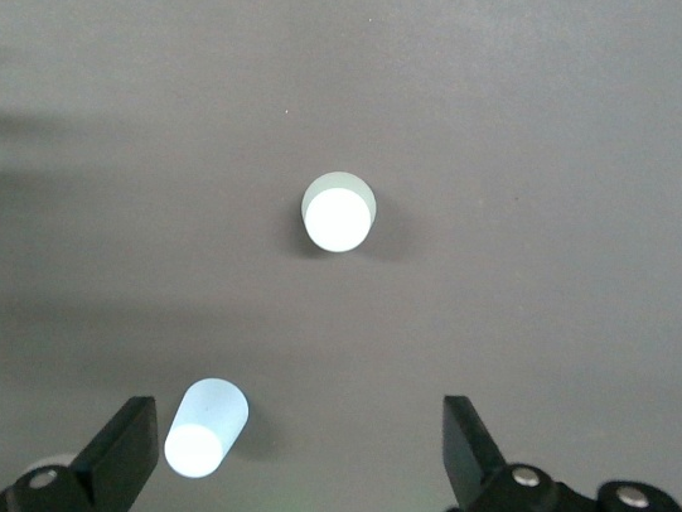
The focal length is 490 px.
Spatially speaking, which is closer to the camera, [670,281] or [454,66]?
[454,66]

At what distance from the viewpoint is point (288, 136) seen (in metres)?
0.485

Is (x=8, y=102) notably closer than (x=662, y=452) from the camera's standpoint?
Yes

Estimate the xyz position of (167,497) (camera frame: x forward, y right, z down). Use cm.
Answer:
(57.3, -20.6, 28.5)

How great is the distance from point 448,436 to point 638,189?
460 mm

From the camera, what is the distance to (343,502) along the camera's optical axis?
1.885 ft

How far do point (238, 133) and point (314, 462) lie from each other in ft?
1.232

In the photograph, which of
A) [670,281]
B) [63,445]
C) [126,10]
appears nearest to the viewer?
[126,10]

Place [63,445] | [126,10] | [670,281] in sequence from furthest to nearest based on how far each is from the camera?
[63,445], [670,281], [126,10]

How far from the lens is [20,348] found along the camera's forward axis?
53.0 centimetres

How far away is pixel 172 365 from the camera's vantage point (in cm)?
53.6

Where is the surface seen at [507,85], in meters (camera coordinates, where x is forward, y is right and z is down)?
(0.477, 0.162, -0.167)

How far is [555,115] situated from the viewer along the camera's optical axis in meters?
0.483

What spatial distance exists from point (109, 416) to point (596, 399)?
54.6 centimetres

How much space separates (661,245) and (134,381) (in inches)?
22.92

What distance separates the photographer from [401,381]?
54.2 cm

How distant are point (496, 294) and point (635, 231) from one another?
155 mm

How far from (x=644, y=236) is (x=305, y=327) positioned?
1.195ft

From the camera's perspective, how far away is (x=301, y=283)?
518mm

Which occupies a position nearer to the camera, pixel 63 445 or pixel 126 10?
pixel 126 10

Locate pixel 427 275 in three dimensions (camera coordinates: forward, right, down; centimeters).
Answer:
(51.7, 9.1, 2.0)

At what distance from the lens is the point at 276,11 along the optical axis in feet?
1.509

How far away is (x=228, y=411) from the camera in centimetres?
50.0
